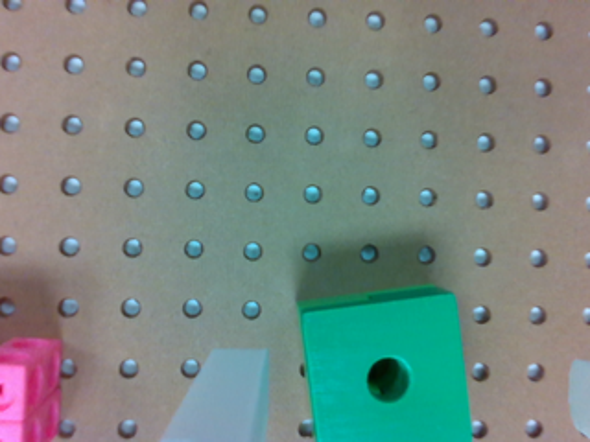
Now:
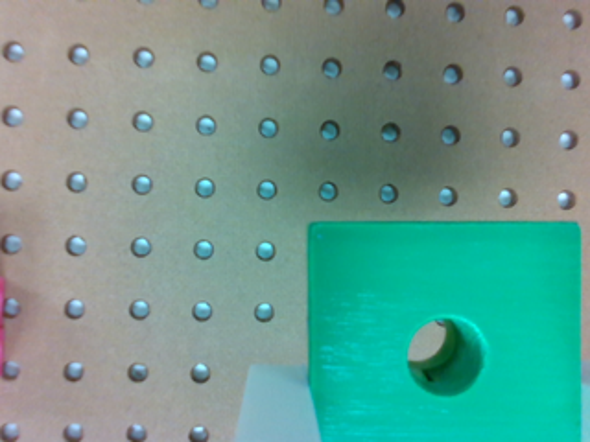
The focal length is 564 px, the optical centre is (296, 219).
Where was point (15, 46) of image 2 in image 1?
[74, 119]
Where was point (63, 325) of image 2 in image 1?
[117, 384]
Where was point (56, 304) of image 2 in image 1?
[111, 364]
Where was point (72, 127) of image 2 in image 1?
[129, 196]
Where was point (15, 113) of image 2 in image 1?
[74, 182]
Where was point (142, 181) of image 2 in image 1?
[194, 245]
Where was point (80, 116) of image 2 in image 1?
[136, 185]
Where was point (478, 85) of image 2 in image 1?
[507, 154]
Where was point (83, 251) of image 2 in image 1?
[137, 312]
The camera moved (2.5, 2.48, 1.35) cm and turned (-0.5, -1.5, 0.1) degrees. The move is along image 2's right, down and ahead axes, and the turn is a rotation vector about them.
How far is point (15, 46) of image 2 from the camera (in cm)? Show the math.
Same point in image 1: (74, 119)
Lens distortion: small
Without the rotation = (74, 119) rotated by (0.5, 1.5, -0.1) degrees = (90, 115)
Shift in x = 90 - 15 = 75 px
Pixels from centre = 90 - 296 = -206 px
Depth = (focal length * move right - pixels from centre * move ahead) / shift = (564 * 2.5 - (-206) * 1.35) / 75 = (1410 - (-278.1)) / 75 = 1688.1 / 75 = 22.5 cm
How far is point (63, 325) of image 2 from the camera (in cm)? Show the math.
Same point in image 1: (117, 384)
Lens distortion: small
Without the rotation = (117, 384) rotated by (0.5, 1.5, -0.1) degrees = (134, 378)
Shift in x = 134 - 63 = 71 px
Pixels from centre = 134 - 296 = -162 px
Depth = (focal length * move right - pixels from centre * move ahead) / shift = (564 * 2.5 - (-162) * 1.35) / 71 = (1410 - (-218.7)) / 71 = 1628.7 / 71 = 22.9 cm
